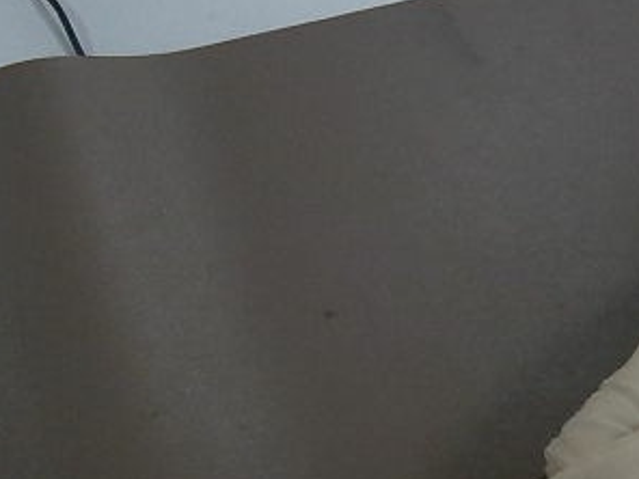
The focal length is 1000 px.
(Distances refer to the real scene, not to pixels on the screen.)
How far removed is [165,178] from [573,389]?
5.75 inches

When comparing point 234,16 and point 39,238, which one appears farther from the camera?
point 234,16

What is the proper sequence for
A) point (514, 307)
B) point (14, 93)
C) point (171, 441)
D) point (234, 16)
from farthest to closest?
1. point (234, 16)
2. point (14, 93)
3. point (514, 307)
4. point (171, 441)

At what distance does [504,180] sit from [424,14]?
77mm

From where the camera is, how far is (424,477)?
0.279 metres

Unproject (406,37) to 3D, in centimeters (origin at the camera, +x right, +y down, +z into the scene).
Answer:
(3.1, -7.2, 36.6)

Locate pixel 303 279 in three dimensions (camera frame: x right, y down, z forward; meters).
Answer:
(-0.005, 0.013, 0.313)

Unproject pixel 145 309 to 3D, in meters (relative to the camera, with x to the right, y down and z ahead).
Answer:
(-0.053, 0.021, 0.306)

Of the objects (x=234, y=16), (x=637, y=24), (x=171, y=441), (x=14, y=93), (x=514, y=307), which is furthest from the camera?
(x=234, y=16)

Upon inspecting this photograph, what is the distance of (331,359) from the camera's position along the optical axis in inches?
11.74

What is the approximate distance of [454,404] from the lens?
291mm

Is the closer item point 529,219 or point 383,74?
point 529,219

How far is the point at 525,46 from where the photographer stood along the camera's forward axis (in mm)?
365

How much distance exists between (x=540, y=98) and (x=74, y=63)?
0.532 feet

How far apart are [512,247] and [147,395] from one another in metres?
0.123

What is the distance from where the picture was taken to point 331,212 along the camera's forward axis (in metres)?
0.326

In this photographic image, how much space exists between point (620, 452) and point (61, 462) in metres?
0.159

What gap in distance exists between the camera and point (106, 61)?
1.167 ft

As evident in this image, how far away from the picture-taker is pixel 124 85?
0.351 m

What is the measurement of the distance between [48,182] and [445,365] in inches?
5.57

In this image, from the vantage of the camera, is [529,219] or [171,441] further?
[529,219]

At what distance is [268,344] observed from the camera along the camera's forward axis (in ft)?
0.986

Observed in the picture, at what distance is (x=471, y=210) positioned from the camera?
328mm
